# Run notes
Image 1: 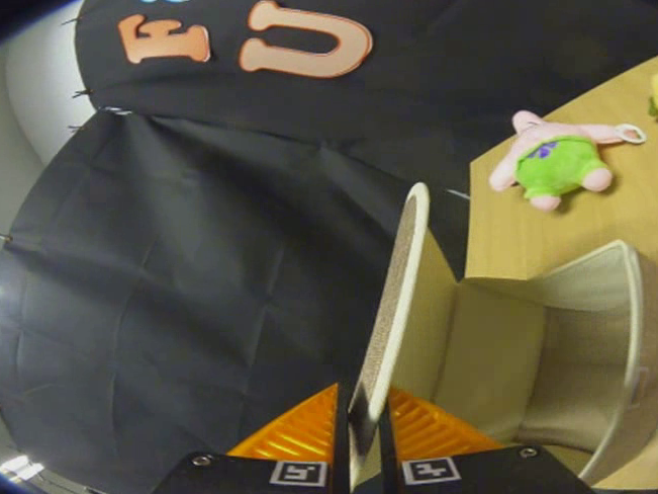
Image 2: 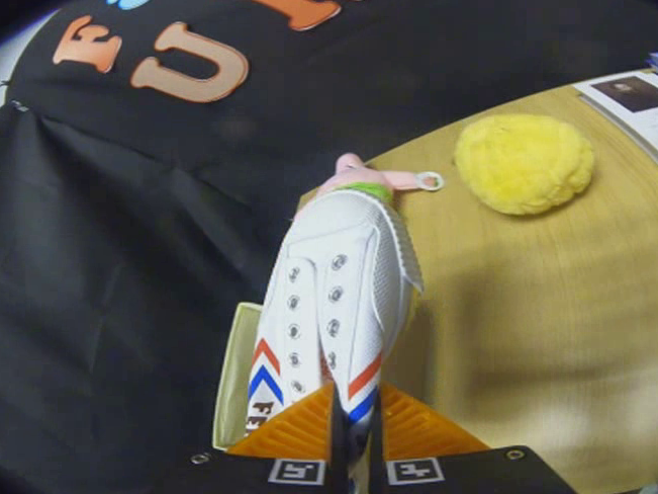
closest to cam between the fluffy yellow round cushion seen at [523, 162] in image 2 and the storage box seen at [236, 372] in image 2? The fluffy yellow round cushion
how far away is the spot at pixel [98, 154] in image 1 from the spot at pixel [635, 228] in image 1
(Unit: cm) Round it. Approx. 132 centimeters
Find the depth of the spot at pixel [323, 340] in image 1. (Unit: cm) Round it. Approx. 98 centimeters
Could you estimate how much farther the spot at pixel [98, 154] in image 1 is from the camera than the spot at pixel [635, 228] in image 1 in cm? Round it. Approx. 55 centimeters
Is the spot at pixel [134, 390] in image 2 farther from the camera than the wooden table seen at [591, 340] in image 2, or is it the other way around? The spot at pixel [134, 390] in image 2
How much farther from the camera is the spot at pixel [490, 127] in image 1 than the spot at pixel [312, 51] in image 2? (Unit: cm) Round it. 19 centimeters
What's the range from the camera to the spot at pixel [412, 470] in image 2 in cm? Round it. Approx. 6 centimeters
